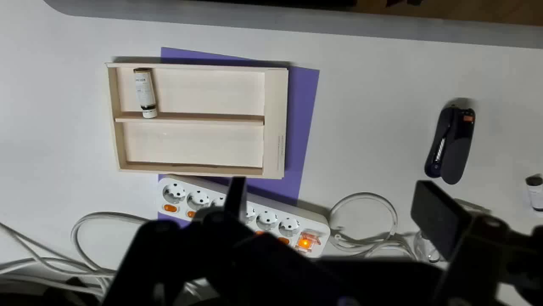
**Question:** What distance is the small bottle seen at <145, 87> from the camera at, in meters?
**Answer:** I'd say 0.498m.

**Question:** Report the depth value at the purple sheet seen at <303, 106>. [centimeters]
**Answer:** 52.7cm, roughly.

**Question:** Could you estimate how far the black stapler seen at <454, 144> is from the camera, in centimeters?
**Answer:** Roughly 51.3cm.

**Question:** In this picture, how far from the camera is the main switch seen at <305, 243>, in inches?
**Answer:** Looks like 22.4in.

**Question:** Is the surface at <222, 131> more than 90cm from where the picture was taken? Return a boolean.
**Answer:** False

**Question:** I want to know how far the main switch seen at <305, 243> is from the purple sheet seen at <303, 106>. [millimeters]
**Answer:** Close to 246mm.

